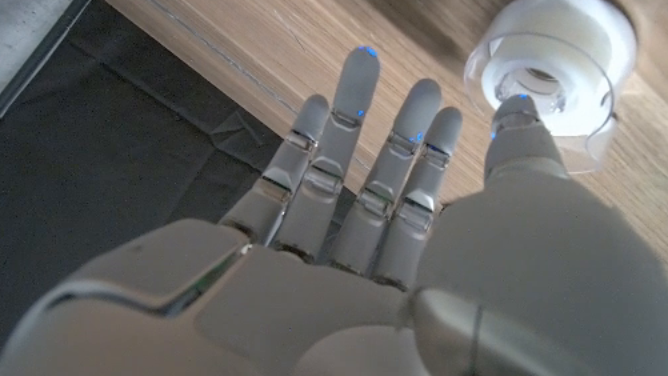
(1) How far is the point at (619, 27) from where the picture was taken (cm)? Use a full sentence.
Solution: The distance between the lens and the point at (619, 27) is 9.6 cm.
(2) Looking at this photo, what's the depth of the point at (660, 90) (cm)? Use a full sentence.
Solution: From the viewpoint of this photo, the point at (660, 90) is 10.5 cm away.
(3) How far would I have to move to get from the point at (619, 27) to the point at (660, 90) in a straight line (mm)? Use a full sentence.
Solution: distance from the point at (619, 27) to the point at (660, 90) is roughly 34 mm
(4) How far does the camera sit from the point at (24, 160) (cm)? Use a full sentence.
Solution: The depth of the point at (24, 160) is 69.6 cm.
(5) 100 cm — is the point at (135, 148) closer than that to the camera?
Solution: Yep
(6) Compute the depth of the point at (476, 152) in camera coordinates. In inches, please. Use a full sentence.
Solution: The point at (476, 152) appears at a camera distance of 8.9 in.
